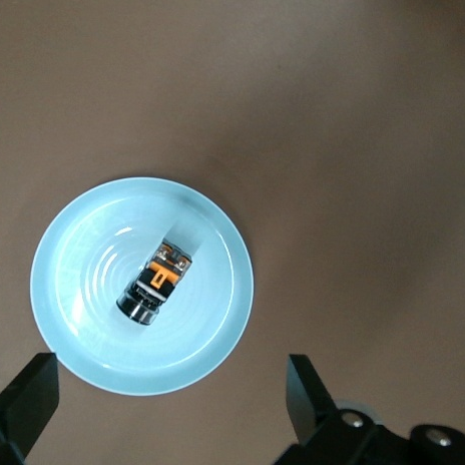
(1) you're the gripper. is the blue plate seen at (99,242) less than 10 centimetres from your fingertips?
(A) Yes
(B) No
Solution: (B)
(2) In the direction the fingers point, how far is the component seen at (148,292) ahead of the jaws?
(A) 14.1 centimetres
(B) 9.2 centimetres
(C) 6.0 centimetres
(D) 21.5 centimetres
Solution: (A)
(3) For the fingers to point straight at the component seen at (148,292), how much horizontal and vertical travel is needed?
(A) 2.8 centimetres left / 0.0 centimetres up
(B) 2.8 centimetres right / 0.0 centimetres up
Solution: (A)
